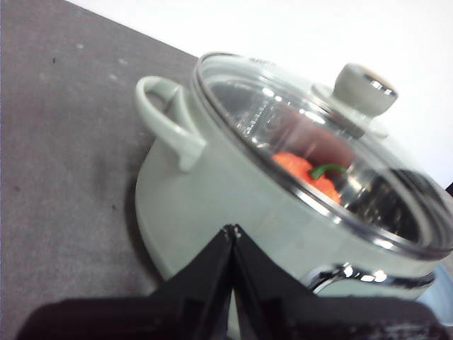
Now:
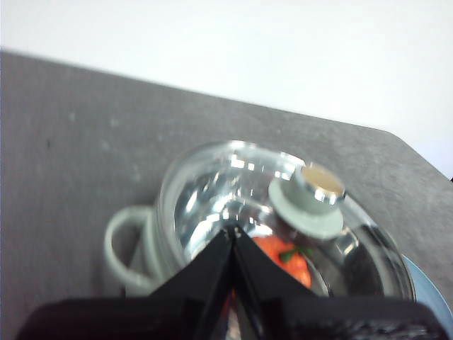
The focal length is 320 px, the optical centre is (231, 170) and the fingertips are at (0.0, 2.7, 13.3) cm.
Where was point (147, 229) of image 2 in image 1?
[180, 98]
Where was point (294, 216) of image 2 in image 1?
[344, 108]
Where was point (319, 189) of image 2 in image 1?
[375, 80]
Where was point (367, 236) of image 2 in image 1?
[396, 178]
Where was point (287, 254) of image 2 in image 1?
[317, 171]
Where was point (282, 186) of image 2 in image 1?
[327, 88]
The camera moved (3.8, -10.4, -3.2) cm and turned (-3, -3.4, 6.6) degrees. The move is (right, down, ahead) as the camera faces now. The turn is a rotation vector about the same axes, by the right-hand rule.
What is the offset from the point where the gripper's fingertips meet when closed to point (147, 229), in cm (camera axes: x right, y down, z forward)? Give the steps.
Same point in image 1: (180, 98)
Lens distortion: small
Without the rotation = (180, 98) rotated by (3, 3.4, -6.6) degrees = (190, 86)
Disparity in y = 86 - 229 = -143 px
Pixels from centre = 86 - 170 = -84 px
Depth = (focal length * move down - pixels from centre * move ahead) / disparity = (320 * (-10.4) - (-84) * (-3.2)) / (-143) = (-3328 - 268.8) / (-143) = -3596.8 / (-143) = 25.2 cm
Right of the camera = (x - centre x) * depth / focal length = (147 - 231) * 25.2 / 320 = -6.6 cm
Down from the camera = (y - centre y) * depth / focal length = (229 - 170) * 25.2 / 320 = 4.6 cm
Offset = (right, down, depth) - fingertips = (-6.6, 4.6, 25.2) - (0.0, 2.7, 13.3) = (-6.6, 1.9, 11.9) cm
Between the fingers? no
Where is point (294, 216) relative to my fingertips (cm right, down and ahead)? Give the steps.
Same point in image 1: (344, 108)
Lens distortion: small
Without the rotation = (344, 108) rotated by (3, 3.4, -6.6) degrees = (358, 75)
Disparity in y = 75 - 216 = -141 px
Pixels from centre = 75 - 170 = -95 px
Depth = (focal length * move down - pixels from centre * move ahead) / disparity = (320 * (-10.4) - (-95) * (-3.2)) / (-141) = (-3328 - 304) / (-141) = -3632 / (-141) = 25.8 cm
Right of the camera = (x - centre x) * depth / focal length = (294 - 231) * 25.8 / 320 = 5.1 cm
Down from the camera = (y - centre y) * depth / focal length = (216 - 170) * 25.8 / 320 = 3.7 cm
Offset = (right, down, depth) - fingertips = (5.1, 3.7, 25.8) - (0.0, 2.7, 13.3) = (5.1, 1.0, 12.5) cm
Between the fingers? no
